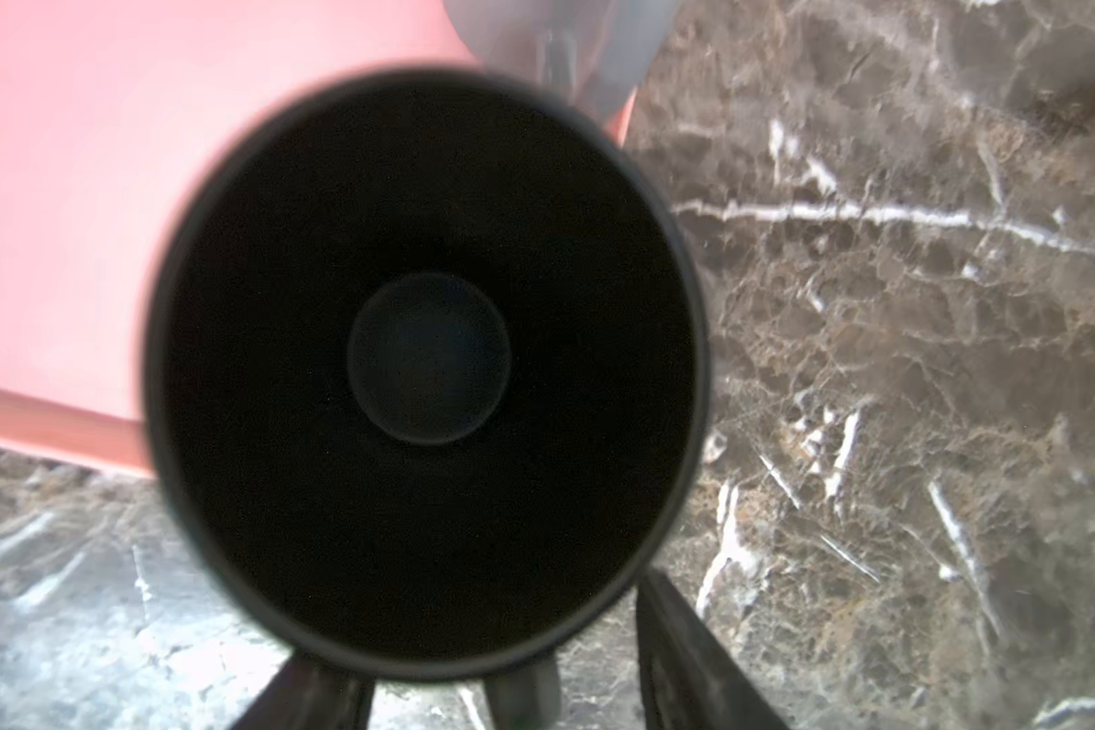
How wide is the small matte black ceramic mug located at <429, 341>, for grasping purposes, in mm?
I'd estimate 85 mm.

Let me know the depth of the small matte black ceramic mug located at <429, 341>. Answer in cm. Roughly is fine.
It's roughly 16 cm from the lens.

